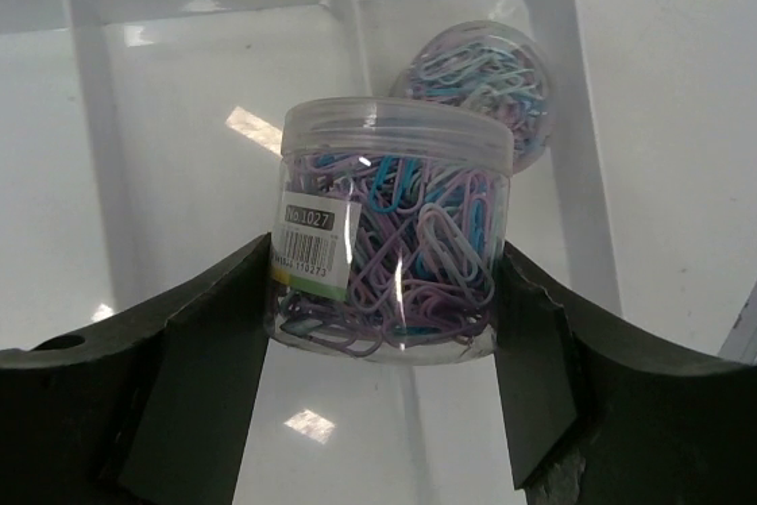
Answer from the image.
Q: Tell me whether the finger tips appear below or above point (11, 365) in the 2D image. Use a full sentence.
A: In the 2D image, the finger tips are above point (11, 365).
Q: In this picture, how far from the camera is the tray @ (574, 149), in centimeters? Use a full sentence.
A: The camera is separated from the tray @ (574, 149) by 23.3 cm.
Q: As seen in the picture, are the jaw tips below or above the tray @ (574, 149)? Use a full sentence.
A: The jaw tips appear below the tray @ (574, 149) in the picture.
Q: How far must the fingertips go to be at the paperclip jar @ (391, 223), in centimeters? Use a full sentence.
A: Measured from the fingertips, the paperclip jar @ (391, 223) is 3.8 cm away.
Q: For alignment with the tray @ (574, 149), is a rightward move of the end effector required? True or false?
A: true
